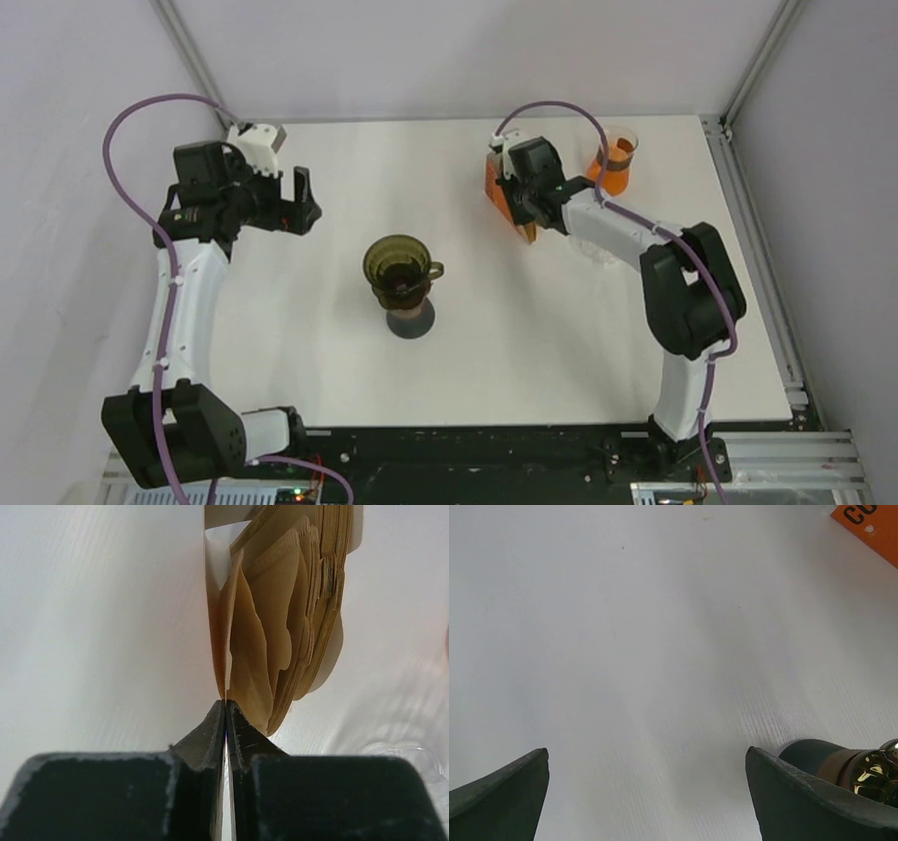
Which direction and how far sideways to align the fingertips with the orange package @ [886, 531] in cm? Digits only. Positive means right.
+27.1
